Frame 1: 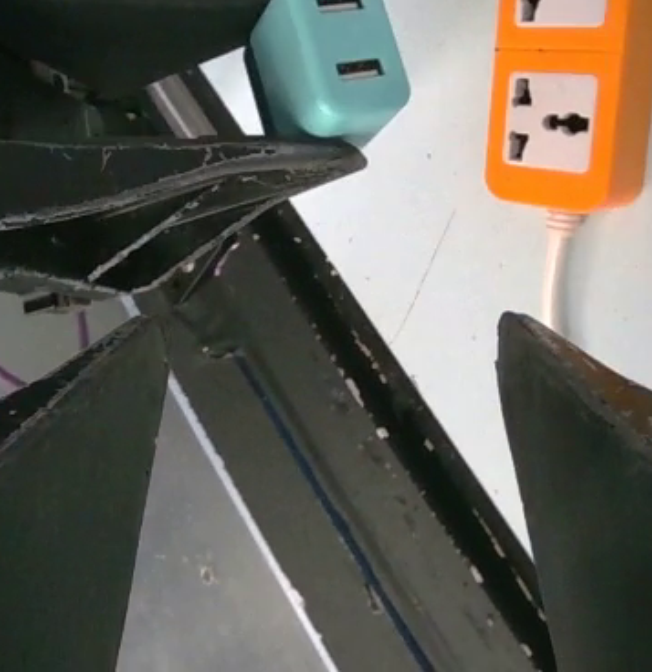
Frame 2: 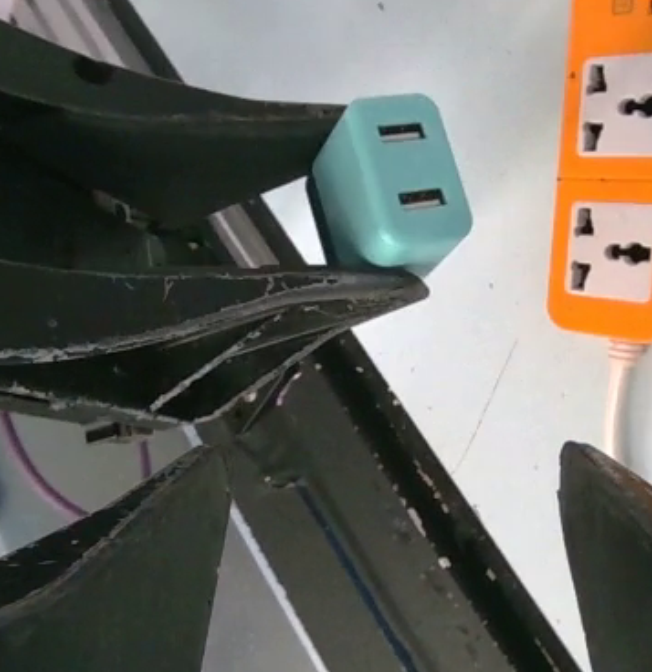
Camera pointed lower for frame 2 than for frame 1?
No

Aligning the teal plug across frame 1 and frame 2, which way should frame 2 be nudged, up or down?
Up

